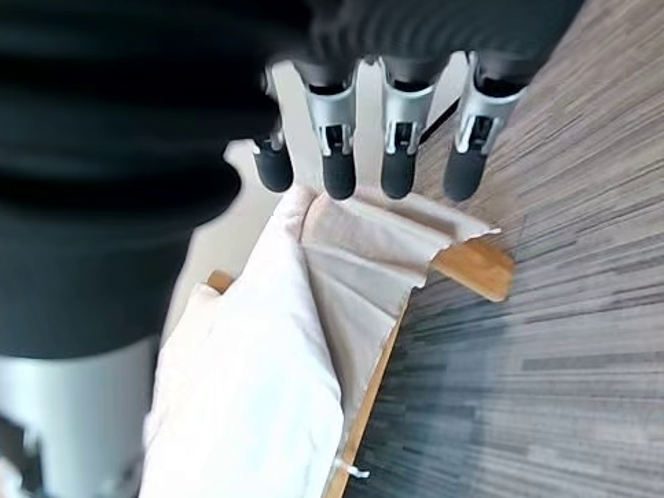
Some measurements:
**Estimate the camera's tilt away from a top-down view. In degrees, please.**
77

